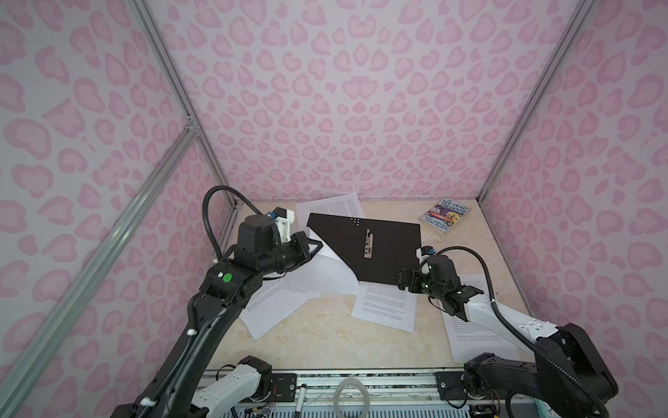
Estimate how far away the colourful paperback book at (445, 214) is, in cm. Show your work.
Endpoints: (434, 203), (456, 226)
True size ≈ 14.8 cm
Apparent size = √((456 - 434)² + (226 - 203)²) = 32 px
Focal length ≈ 260 px
Depth = focal length × true size / apparent size = 260 × 14.8 / 32 = 120.2 cm
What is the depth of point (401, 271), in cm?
81.3
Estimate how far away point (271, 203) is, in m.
1.232
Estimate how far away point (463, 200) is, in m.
1.248
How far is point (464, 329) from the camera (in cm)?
85.4
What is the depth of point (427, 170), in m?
1.150
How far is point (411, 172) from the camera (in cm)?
116.4
